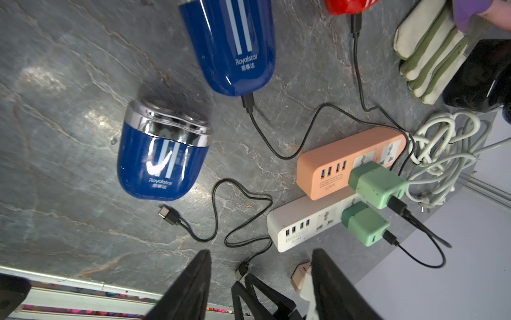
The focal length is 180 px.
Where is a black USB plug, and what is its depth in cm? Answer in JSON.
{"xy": [167, 212], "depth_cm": 17.6}
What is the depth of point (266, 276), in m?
0.324
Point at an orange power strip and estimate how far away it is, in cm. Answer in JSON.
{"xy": [327, 163], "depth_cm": 20.1}
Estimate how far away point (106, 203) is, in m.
0.152
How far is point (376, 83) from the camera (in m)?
0.217
